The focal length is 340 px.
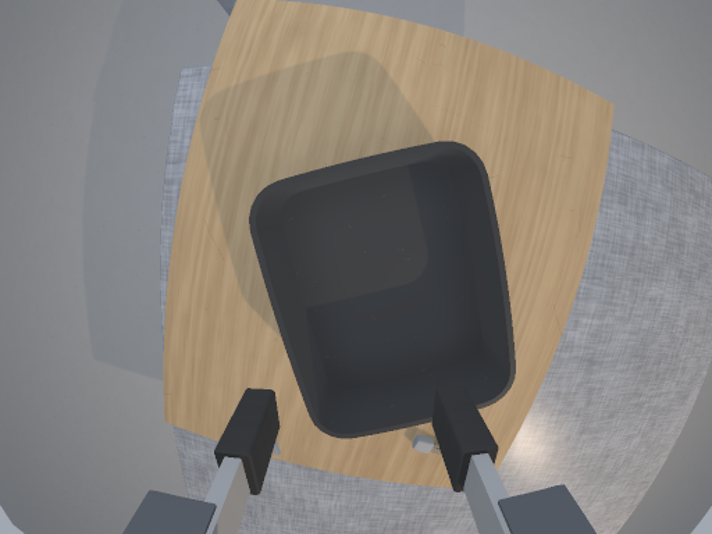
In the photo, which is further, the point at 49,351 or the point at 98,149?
the point at 49,351

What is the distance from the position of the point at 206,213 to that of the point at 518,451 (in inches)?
17.59

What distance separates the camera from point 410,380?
0.32m

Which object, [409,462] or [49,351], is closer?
[409,462]

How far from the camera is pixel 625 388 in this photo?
33.4 centimetres

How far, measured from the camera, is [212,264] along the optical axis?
12.34 inches

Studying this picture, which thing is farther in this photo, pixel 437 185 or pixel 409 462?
pixel 409 462

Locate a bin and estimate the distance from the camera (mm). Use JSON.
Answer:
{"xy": [388, 285], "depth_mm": 310}

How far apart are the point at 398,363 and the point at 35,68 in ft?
7.73

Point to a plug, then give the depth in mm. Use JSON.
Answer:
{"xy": [426, 445], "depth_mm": 330}

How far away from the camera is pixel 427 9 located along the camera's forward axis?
1.06 meters

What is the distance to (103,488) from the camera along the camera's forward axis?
1.57 m

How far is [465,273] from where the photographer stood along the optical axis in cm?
30.7

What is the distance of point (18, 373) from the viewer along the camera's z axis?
1.43 metres

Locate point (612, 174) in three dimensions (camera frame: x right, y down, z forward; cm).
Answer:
(27.8, -10.0, 28.9)

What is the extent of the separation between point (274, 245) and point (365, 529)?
1.330ft

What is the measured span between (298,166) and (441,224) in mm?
139

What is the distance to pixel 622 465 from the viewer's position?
0.36m

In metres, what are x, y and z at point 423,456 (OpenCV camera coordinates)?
(0.078, 0.220, 0.349)
